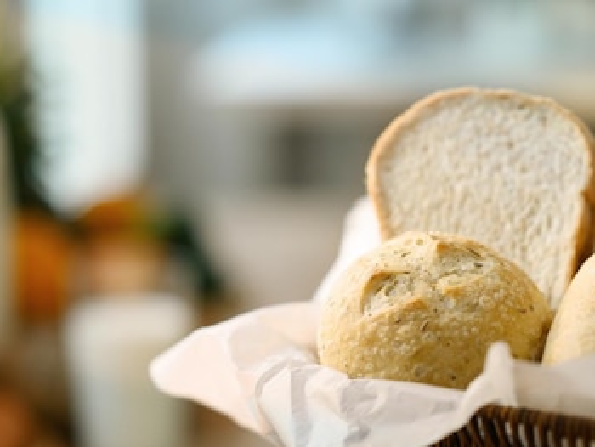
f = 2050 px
Before I go further, how long is the round bread roll at (x=429, y=311)?
=> 8.9 centimeters.
What's the range from the camera to the round bread roll at (x=429, y=311)?
=> 79.4 centimeters.
What's the camera depth reading for the bread slice at (x=493, y=179)?
=> 91.7 centimeters.
